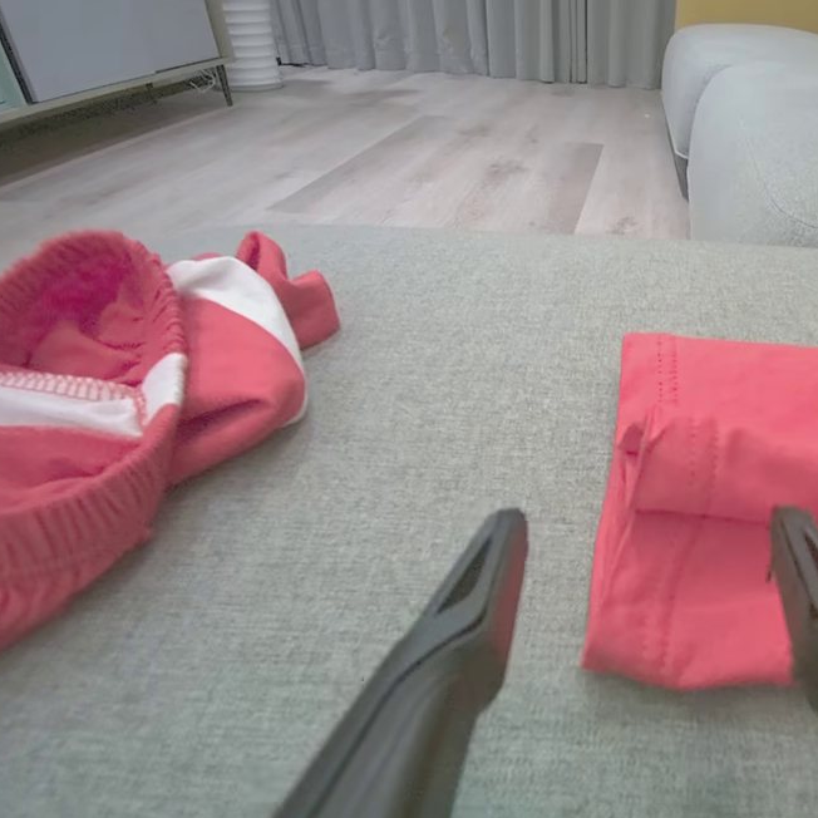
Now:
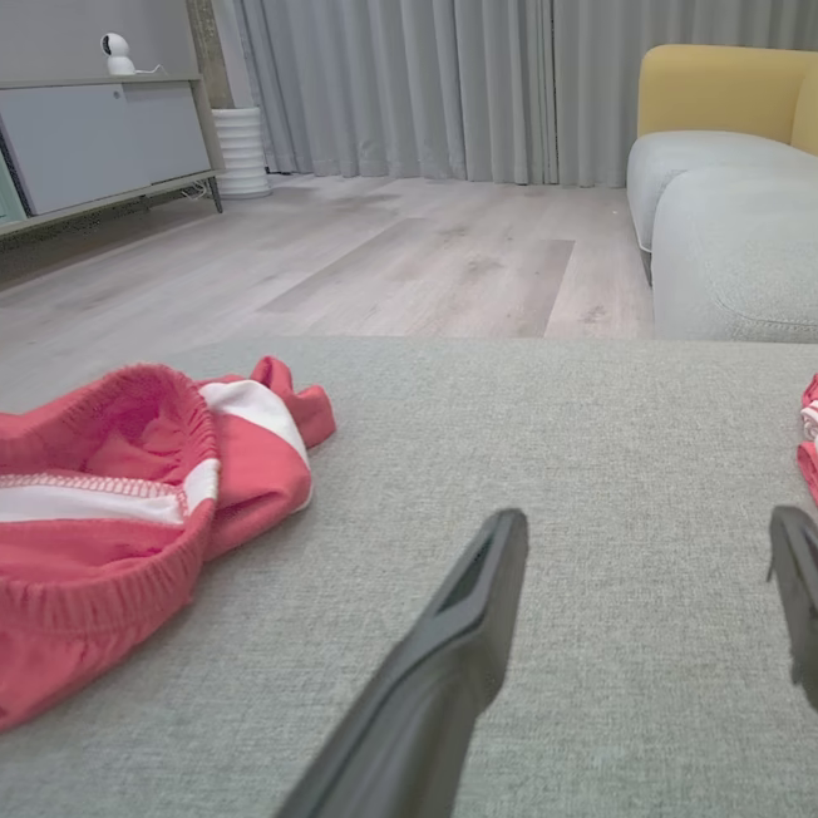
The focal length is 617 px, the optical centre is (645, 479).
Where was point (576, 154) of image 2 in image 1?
[606, 51]
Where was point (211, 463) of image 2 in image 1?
[175, 359]
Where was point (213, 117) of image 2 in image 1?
[221, 0]
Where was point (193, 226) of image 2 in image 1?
[202, 119]
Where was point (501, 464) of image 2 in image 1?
[540, 376]
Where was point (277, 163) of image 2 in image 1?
[289, 54]
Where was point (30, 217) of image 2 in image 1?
[31, 104]
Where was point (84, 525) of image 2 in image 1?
[11, 434]
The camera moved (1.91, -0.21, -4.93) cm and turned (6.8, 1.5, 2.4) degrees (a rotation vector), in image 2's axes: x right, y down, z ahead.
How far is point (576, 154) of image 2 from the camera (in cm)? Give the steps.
In image 1: (606, 51)
Lens distortion: too large to triangulate
Depth ≈ 334.1 cm
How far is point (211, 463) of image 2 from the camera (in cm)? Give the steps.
In image 1: (175, 359)
Lens distortion: too large to triangulate
Depth ≈ 21.3 cm
